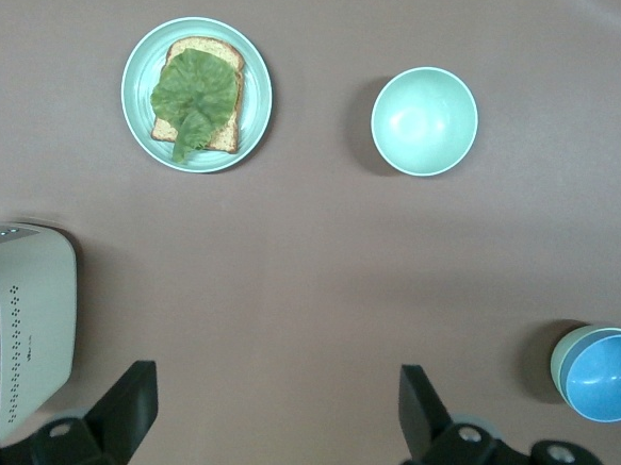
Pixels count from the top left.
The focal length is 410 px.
Q: Range to the surface at (434,279)?
[A] 0.165 m [B] 0.086 m [C] 0.611 m [D] 0.317 m
A: C
Q: Range to the surface at (263,463)?
[A] 0.652 m [B] 1.200 m [C] 0.354 m [D] 2.209 m
A: A
Q: Range to the surface at (605,44)?
[A] 0.566 m [B] 0.278 m
A: A
